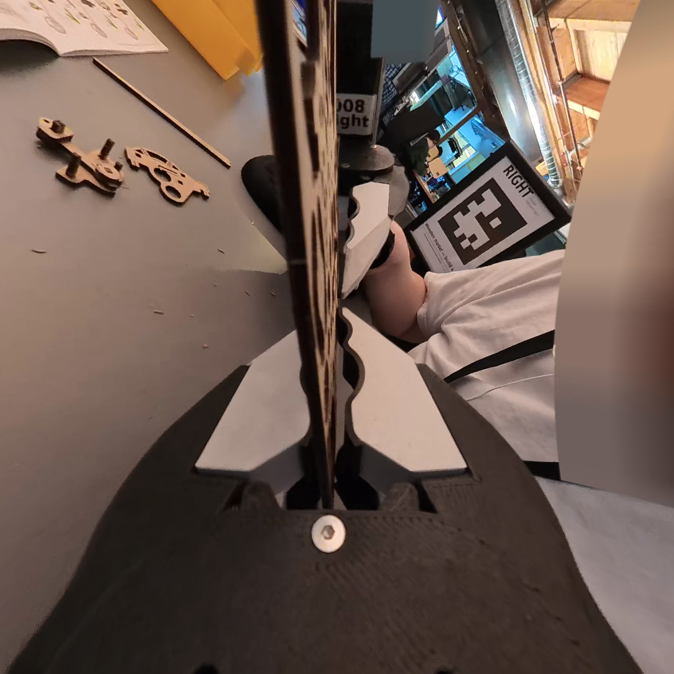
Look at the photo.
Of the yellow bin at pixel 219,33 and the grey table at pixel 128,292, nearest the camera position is the grey table.
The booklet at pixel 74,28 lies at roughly 19.5 cm from the camera.
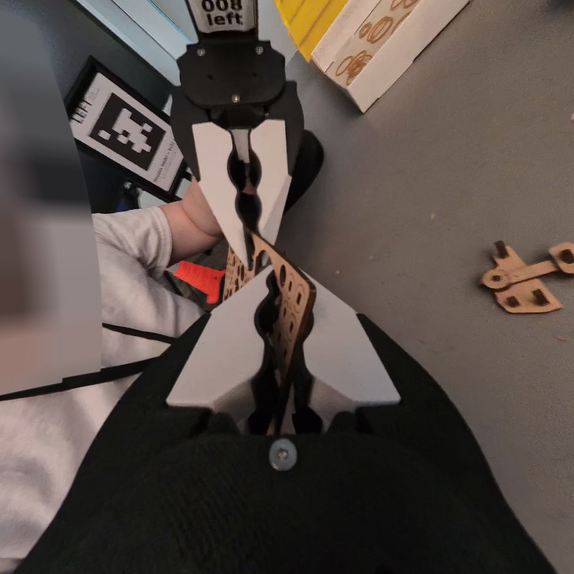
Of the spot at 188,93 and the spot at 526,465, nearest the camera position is the spot at 526,465.
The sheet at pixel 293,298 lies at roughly 9.8 cm from the camera.
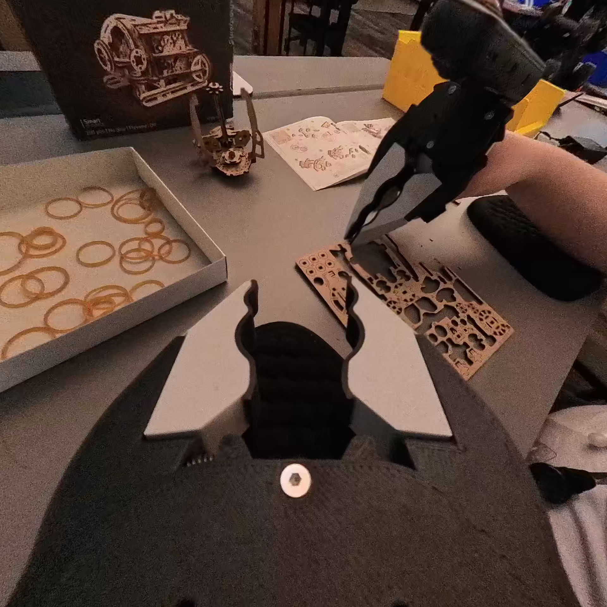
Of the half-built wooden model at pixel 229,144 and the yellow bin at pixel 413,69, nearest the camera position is the half-built wooden model.
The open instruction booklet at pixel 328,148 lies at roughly 37.8 cm from the camera.
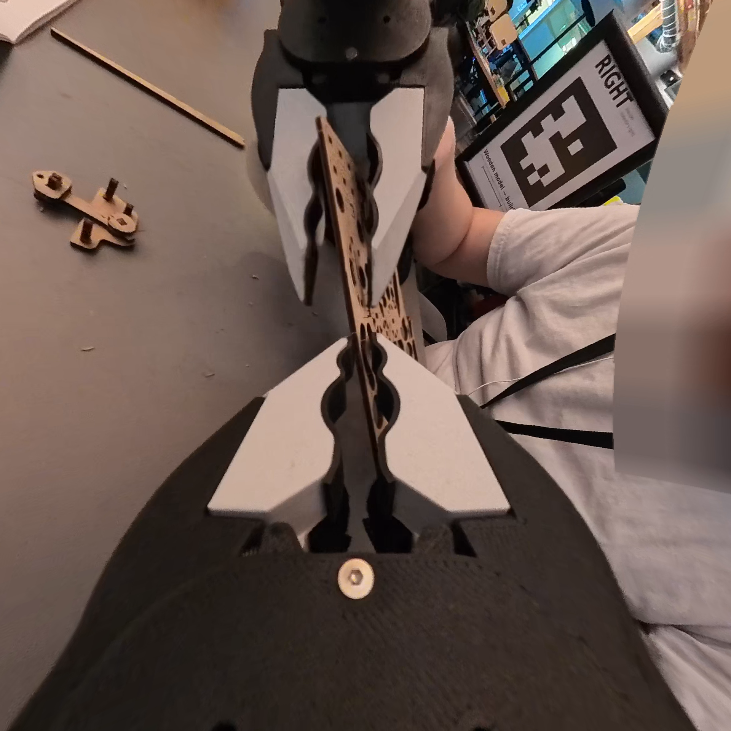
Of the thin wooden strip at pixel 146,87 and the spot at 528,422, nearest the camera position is the thin wooden strip at pixel 146,87.
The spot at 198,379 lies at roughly 15.8 cm from the camera.
